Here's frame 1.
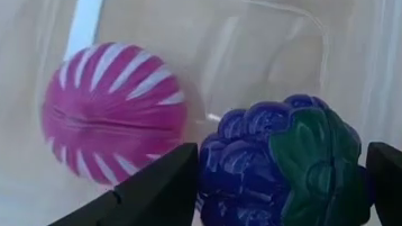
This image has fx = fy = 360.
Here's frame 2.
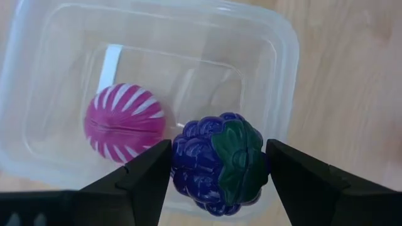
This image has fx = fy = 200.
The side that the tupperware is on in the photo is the right.
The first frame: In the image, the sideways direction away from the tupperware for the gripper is left.
